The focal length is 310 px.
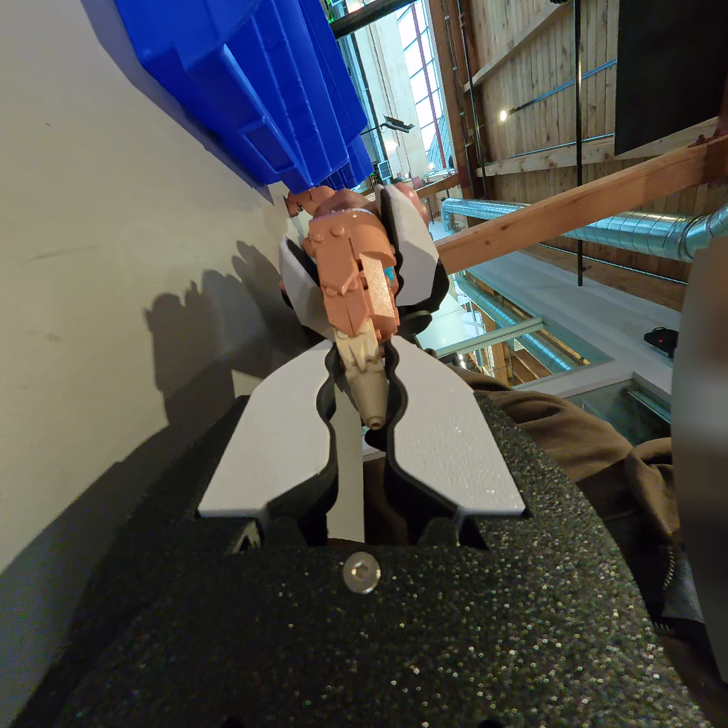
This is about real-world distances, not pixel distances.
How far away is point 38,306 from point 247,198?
242 mm

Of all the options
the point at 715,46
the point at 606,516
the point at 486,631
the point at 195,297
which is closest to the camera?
the point at 486,631

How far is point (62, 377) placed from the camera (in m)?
0.09

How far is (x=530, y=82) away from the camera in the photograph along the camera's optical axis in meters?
3.69

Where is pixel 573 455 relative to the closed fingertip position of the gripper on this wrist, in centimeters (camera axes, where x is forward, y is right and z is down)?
(15.9, 20.9, 10.1)

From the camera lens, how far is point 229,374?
16.6 cm

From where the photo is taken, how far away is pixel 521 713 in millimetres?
37

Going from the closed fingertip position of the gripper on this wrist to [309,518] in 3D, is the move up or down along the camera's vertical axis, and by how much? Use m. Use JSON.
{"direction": "down", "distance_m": 0.047}

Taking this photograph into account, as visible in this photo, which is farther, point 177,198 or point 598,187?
point 598,187

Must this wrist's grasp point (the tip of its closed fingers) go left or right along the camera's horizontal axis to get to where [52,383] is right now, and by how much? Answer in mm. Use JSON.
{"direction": "left", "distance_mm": 85}

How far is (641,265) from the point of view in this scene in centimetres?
295.1

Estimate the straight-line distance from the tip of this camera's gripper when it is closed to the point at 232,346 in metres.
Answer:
0.08

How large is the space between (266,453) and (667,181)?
7.818ft

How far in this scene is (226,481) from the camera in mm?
68

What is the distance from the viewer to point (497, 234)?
167.8cm

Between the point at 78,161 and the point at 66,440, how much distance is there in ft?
0.35

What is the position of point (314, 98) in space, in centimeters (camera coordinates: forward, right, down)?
(34.6, -5.7, -30.1)

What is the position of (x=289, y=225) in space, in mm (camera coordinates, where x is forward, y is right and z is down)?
(407, -100, -185)

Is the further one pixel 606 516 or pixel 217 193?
pixel 606 516

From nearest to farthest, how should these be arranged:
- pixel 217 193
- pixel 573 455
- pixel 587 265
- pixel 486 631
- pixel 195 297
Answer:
pixel 486 631 → pixel 195 297 → pixel 217 193 → pixel 573 455 → pixel 587 265

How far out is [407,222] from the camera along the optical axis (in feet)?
0.45

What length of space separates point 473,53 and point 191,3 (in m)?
6.49

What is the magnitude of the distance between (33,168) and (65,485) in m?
0.10

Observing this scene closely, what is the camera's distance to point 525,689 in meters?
0.04

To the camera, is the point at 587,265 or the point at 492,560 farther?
the point at 587,265

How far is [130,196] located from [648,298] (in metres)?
3.87

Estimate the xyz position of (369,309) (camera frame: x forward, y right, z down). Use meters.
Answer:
(0.119, 0.002, -0.021)
